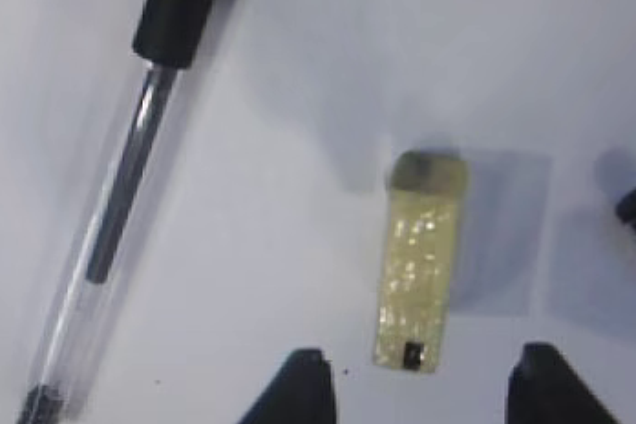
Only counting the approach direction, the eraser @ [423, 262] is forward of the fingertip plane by 1.0 in.
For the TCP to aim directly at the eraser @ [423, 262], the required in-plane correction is 0.1 in right and 0.1 in up.
